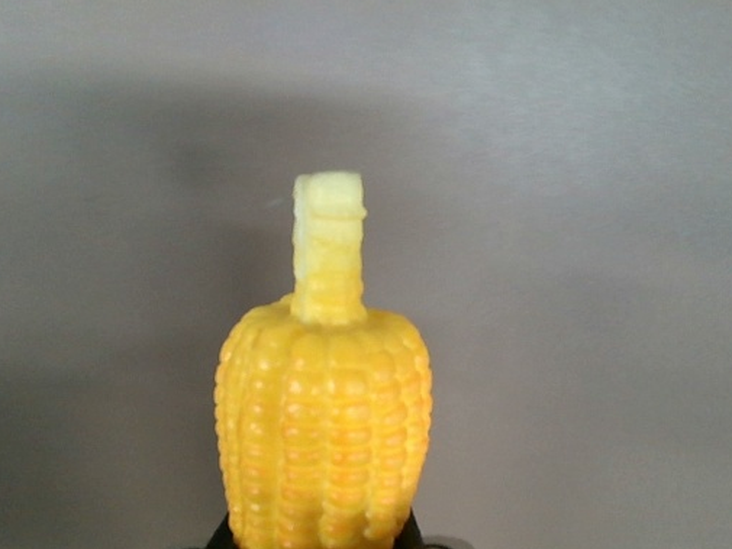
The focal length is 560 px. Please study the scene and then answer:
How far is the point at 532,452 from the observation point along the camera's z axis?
0.275m

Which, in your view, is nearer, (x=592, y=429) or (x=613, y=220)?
(x=613, y=220)

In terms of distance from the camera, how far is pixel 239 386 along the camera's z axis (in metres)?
0.122

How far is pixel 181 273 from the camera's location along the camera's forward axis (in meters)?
0.254

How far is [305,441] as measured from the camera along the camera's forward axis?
4.47 inches

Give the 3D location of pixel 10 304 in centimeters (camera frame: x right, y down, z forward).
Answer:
(-16.7, 1.4, 26.0)

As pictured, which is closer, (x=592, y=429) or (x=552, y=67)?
(x=552, y=67)

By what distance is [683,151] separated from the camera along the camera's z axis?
0.770ft

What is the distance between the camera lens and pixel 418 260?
250 millimetres

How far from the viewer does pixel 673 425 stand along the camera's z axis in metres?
0.269

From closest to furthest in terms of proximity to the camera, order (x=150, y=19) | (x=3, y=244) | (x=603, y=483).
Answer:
(x=150, y=19)
(x=3, y=244)
(x=603, y=483)

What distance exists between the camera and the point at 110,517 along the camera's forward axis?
11.46 inches

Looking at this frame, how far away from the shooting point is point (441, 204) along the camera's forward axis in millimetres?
243

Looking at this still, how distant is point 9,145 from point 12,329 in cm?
8.6

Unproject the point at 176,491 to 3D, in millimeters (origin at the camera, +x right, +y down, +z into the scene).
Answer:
(-99, 114, 286)

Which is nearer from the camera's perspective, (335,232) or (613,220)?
(335,232)

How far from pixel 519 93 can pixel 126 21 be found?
0.524ft

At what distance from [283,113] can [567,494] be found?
0.757ft

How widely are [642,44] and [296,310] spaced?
186mm

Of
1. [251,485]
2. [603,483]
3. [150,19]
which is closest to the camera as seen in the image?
[251,485]

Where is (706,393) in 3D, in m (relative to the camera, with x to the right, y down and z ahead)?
(0.163, 0.057, 0.264)

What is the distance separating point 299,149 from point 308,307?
12.9 cm

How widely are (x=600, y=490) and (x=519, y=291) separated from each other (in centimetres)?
11.8
